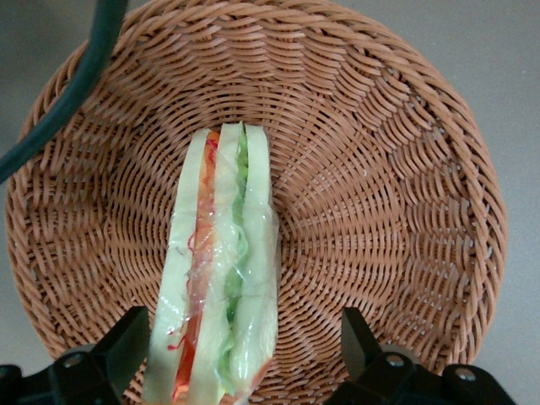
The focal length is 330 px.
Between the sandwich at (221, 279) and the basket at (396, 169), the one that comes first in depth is the sandwich.
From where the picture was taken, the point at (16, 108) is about 24.4 cm away.
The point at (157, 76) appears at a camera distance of 19.9 cm.
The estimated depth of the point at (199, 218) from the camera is 15.8 cm.
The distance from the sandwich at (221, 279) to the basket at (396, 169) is 13.4 cm.
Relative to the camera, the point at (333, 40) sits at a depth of 16.7 cm.
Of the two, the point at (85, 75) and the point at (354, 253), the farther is the point at (354, 253).
